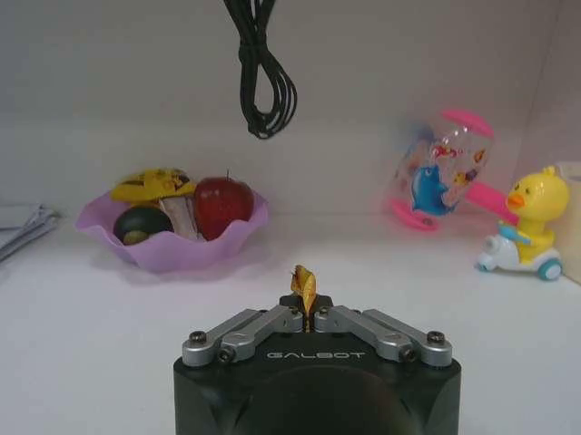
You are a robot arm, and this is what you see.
camera proximity the pink fruit bowl at [173, 222] vs point [367, 196]:
pink fruit bowl at [173, 222]
distance point [47, 74] to the pink fruit bowl at [173, 222] (mm):
260
farthest of the pink toy at [445, 167] and point [487, 260]:
pink toy at [445, 167]
depth margin point [360, 103] over the duck toy at [526, 227] (mm):
127
Distance (the pink toy at [445, 167], the duck toy at [526, 227]) (mm):
127
camera-to-point [252, 183] distance (mm):
541
